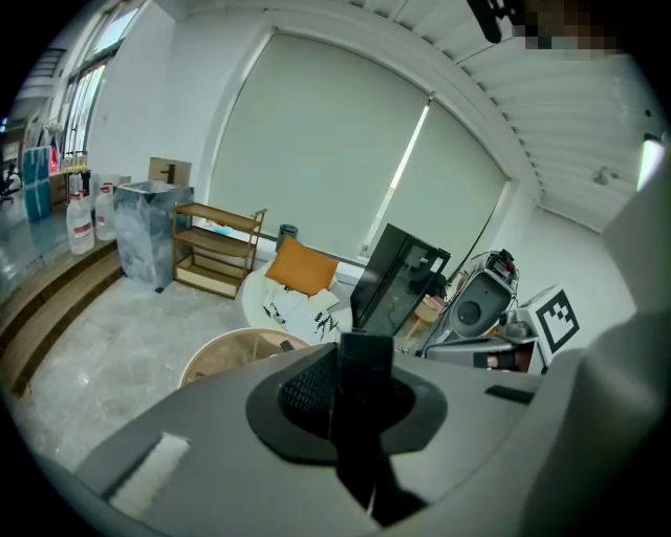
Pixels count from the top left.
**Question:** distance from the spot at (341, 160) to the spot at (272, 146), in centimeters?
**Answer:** 63.7 cm

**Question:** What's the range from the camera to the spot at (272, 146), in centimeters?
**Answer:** I'd say 114.7 cm.

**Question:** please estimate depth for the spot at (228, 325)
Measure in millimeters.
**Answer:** Roughly 1002 mm.

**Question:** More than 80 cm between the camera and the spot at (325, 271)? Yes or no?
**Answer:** Yes.

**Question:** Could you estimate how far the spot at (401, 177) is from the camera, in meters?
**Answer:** 1.409 m, roughly.

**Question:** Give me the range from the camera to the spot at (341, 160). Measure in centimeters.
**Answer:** 128.6 cm.

